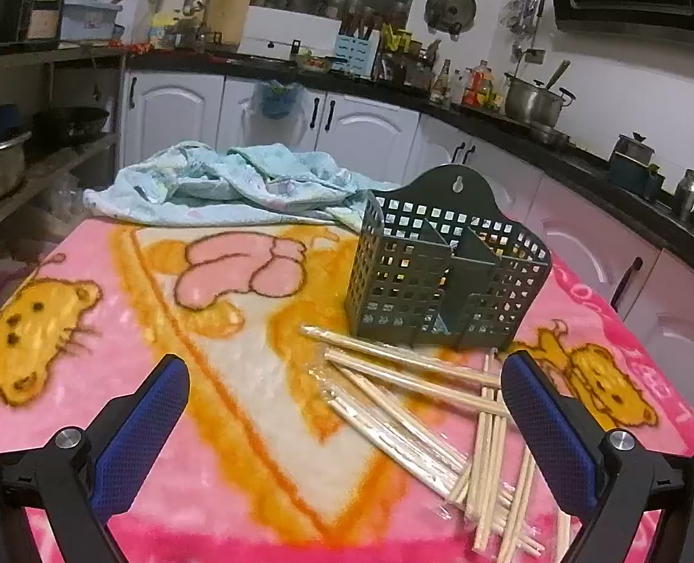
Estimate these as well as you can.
**Distance of pixel x=94, y=133 from the lens?**
109.4 cm.

**What's the range from the camera to pixel x=487, y=418?**
27.7 cm.

**Estimate the distance from the camera to pixel x=127, y=273.**
33.9 cm.

**Compared with pixel x=252, y=399, is pixel x=55, y=53 farther from the camera?**
Yes.

**What's the front-to-back distance from pixel x=607, y=392 to pixel x=116, y=213, relative to the camera?**
6.4 cm.

